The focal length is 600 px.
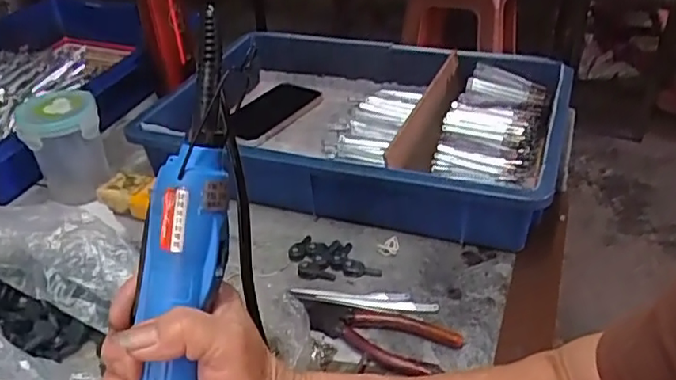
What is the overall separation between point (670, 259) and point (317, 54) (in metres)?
0.945

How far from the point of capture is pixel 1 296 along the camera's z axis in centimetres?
48.2

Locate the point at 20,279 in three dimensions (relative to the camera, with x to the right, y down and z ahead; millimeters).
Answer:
(-252, 71, 479)

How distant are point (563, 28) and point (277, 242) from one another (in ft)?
4.307

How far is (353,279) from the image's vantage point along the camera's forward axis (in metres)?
0.525

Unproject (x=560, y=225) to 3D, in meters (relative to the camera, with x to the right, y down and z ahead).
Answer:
(0.207, 0.033, 0.559)

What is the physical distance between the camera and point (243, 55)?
0.729m

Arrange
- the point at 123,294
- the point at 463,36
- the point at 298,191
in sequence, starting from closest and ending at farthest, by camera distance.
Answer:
the point at 123,294, the point at 298,191, the point at 463,36

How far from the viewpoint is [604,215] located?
4.561 feet

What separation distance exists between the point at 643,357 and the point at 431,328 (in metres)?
0.189

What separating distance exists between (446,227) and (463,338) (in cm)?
10.7

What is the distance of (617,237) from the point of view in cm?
133.3

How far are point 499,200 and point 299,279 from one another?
18.3 centimetres

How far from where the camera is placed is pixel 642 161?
1.476 m

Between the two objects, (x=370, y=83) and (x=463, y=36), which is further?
(x=463, y=36)

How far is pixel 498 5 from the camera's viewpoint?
1.456m

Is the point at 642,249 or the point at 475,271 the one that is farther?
the point at 642,249

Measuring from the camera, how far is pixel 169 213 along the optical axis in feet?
0.942

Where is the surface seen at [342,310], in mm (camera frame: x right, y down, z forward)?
(4, 98, 488)

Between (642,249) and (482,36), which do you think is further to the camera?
(482,36)

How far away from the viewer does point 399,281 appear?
20.49 inches

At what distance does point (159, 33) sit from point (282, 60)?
5.91 inches

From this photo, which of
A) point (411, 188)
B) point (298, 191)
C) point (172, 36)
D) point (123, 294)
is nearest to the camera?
point (123, 294)
